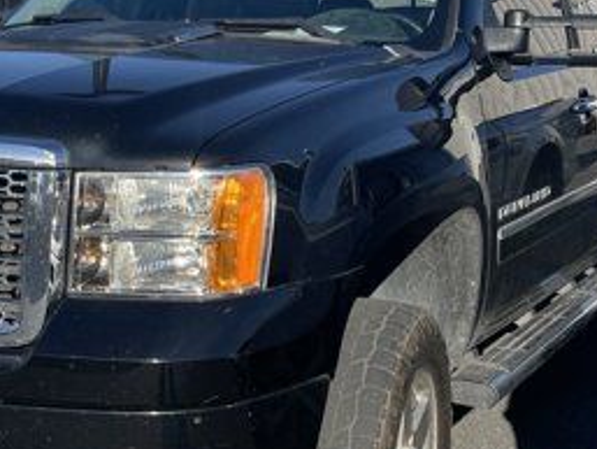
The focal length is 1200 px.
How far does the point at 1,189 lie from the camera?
2.42 meters

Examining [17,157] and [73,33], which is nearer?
[17,157]

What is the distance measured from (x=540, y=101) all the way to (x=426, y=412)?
1.37m

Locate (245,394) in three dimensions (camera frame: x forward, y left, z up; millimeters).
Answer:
(2361, 105, -329)

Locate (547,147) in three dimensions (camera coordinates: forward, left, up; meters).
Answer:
(4.00, -0.82, 0.26)

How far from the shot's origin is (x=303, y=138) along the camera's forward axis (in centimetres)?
262

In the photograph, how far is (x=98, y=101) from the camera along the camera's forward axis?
2.52 metres

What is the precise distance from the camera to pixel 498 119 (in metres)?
3.62

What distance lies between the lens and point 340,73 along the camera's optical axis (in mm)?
3042

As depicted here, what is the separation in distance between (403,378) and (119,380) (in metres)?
0.71

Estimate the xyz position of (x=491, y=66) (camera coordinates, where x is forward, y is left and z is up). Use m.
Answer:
(3.64, -0.58, 0.48)

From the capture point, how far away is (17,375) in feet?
7.71

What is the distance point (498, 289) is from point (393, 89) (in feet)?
2.96

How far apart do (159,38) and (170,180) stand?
1.15 metres

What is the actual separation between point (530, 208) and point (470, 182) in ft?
2.23

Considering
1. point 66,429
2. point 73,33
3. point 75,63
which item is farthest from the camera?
point 73,33

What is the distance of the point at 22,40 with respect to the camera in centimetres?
348

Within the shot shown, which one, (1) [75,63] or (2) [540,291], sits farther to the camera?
(2) [540,291]

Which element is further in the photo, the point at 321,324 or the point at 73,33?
the point at 73,33

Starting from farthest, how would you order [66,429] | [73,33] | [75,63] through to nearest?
[73,33]
[75,63]
[66,429]

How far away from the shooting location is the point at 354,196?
2.70m

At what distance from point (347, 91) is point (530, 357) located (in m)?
1.19

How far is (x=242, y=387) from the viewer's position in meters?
2.36
